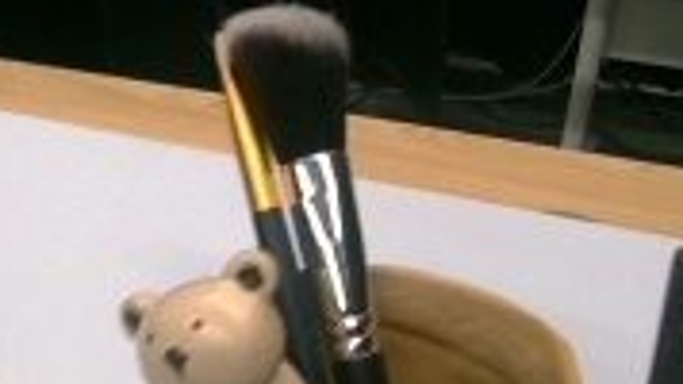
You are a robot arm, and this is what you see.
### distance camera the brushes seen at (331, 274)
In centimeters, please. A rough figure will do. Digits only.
18

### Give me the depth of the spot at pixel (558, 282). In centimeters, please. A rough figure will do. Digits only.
32

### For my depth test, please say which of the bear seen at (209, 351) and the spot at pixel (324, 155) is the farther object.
spot at pixel (324, 155)

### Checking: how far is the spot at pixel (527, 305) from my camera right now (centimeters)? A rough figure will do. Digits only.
31

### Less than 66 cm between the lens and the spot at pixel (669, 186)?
yes

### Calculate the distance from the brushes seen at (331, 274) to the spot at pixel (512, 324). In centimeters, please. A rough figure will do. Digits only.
4

